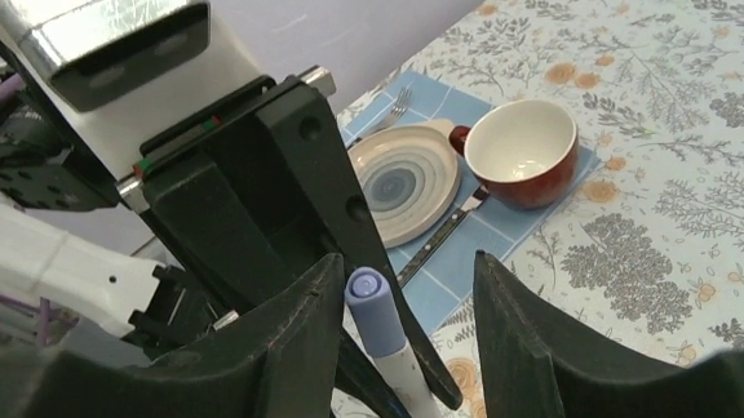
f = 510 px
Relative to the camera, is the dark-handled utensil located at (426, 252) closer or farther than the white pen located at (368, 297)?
farther
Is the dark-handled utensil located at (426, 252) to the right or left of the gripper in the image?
right
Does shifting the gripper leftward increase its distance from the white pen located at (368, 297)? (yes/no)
no
